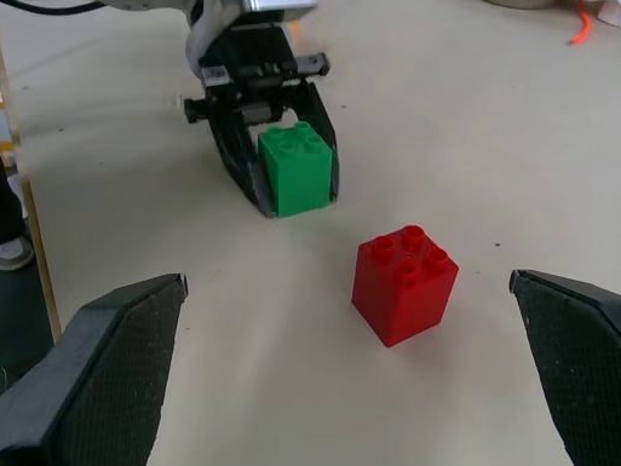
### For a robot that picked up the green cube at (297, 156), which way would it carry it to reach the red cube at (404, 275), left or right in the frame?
right

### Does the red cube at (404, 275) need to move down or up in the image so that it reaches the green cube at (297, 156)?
up

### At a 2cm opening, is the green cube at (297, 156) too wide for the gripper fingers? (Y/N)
Y

